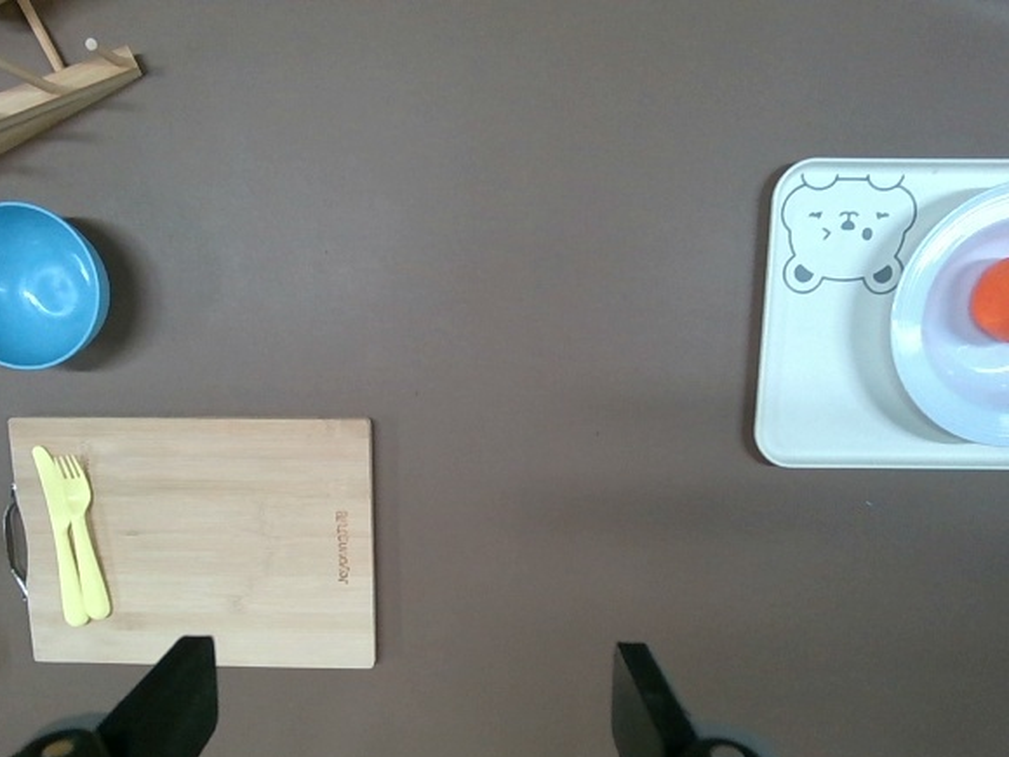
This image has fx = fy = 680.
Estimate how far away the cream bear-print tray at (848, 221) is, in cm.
59.4
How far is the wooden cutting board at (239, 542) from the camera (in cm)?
63.6
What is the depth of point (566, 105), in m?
0.572
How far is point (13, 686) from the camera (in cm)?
66.1
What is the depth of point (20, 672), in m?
0.659
